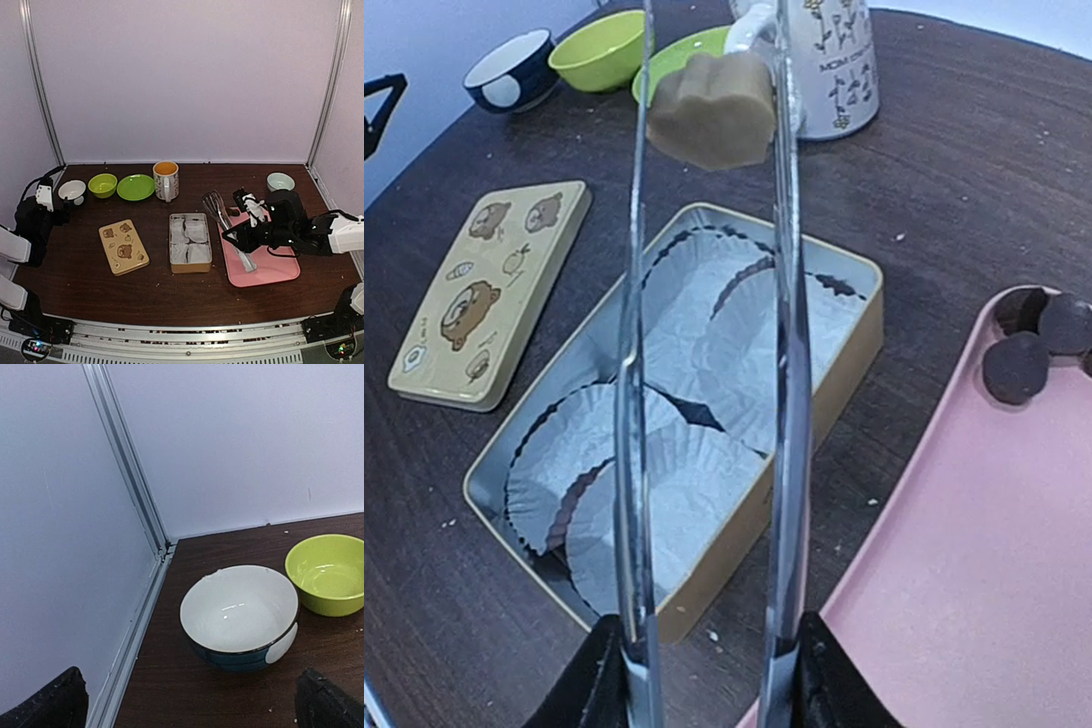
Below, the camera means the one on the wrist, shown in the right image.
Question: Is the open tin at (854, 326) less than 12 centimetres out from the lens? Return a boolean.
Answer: false

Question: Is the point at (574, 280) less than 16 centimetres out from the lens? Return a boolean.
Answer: false

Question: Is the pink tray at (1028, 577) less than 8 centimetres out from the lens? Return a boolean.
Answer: false

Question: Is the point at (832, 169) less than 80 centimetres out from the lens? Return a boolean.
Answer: true

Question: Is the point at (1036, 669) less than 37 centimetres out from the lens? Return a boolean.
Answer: true

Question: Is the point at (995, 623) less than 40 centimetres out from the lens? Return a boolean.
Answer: true

